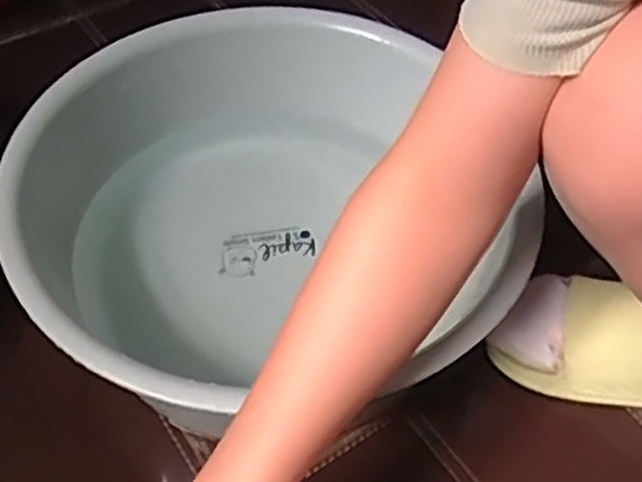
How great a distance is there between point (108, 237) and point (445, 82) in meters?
0.39

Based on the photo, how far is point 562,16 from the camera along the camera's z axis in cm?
29.6

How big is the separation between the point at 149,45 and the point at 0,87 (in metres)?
0.33

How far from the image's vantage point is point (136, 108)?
2.147ft

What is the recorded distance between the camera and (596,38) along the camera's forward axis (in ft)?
0.98

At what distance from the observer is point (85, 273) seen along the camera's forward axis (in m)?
0.66

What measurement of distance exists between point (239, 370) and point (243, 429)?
13.07 inches

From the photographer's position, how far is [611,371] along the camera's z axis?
1.950ft

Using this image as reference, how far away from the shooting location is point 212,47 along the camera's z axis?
663 mm

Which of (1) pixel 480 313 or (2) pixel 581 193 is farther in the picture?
(1) pixel 480 313

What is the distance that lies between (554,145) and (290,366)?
0.16 m

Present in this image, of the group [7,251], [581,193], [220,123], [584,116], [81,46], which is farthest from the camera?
[81,46]

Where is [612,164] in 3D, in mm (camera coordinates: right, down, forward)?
(113, -30, 298)

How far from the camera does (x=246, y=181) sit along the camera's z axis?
2.340 ft

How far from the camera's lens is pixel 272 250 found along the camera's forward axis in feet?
2.20

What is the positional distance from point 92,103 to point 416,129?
34.1 centimetres

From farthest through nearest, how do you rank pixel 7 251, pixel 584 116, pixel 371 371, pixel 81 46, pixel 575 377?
pixel 81 46 > pixel 575 377 > pixel 7 251 > pixel 371 371 > pixel 584 116

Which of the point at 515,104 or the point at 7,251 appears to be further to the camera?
the point at 7,251

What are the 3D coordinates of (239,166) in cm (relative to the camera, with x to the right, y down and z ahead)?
(-7.6, -7.0, 70.9)

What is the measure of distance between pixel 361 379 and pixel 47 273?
0.28m

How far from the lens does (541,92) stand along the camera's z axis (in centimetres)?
32.8

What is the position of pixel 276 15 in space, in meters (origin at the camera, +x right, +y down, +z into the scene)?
(-0.039, -0.200, 0.668)

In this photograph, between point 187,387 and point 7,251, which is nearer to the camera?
point 187,387
